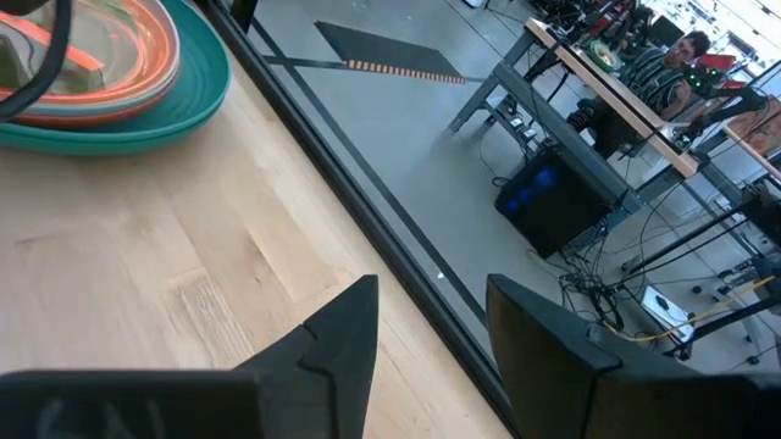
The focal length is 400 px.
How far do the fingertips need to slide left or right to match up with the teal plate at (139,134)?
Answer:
7.6 in left
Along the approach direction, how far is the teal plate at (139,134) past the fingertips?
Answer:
7.5 in
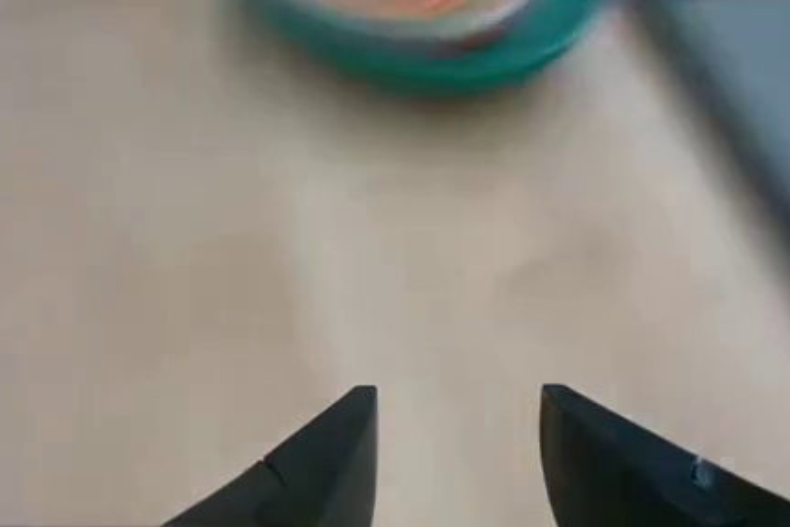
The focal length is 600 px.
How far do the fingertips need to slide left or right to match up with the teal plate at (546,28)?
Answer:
3.2 in right
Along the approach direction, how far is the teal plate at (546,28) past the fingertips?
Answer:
12.5 in
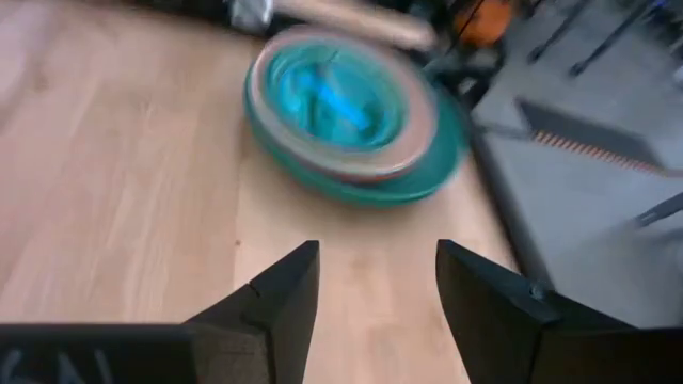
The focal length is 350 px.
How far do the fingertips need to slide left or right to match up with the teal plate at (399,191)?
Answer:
1.7 in right
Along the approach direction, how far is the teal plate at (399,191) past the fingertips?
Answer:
8.6 in
